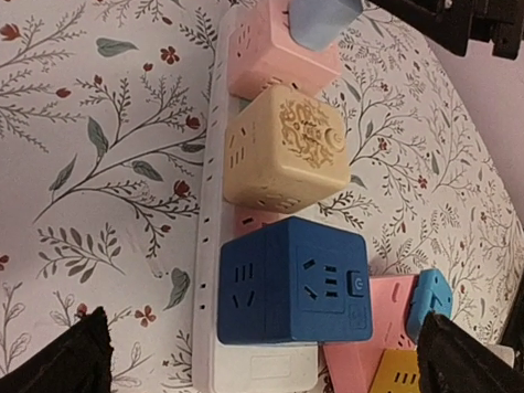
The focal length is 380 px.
Which is nearer the right edge of the frame, the blue cube @ (322,11) or the white power strip? Return JSON. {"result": "the blue cube"}
To stop the blue cube @ (322,11) from being pushed sideways into the white power strip, which side of the blue cube @ (322,11) should a stopper go on, left or right, as the camera sees it? Return JSON. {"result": "left"}
If the image is read out row by row starting from the top, is the blue cube @ (322,11) reached before the white power strip? Return JSON. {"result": "yes"}
